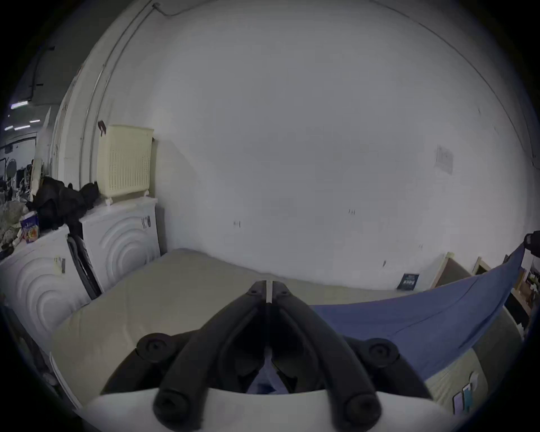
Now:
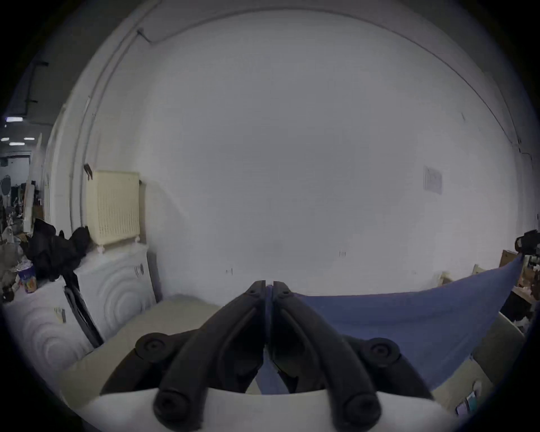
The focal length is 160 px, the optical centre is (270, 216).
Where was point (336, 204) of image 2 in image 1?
[347, 161]
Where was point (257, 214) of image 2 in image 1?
[269, 165]
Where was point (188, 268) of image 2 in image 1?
[196, 221]
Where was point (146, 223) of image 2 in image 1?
[157, 178]
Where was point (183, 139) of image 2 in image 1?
[199, 96]
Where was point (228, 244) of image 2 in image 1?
[238, 195]
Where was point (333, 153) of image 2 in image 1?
[346, 114]
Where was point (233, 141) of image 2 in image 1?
[249, 98]
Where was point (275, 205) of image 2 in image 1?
[287, 157]
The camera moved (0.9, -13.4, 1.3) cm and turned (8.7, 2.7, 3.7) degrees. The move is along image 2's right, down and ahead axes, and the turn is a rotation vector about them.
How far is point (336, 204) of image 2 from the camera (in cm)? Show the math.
Same point in image 1: (347, 161)
Lens distortion: too large to triangulate
Depth ~ 80.4 cm
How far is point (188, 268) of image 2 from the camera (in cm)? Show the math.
Same point in image 1: (196, 221)
Lens distortion: too large to triangulate
Depth ~ 96.9 cm
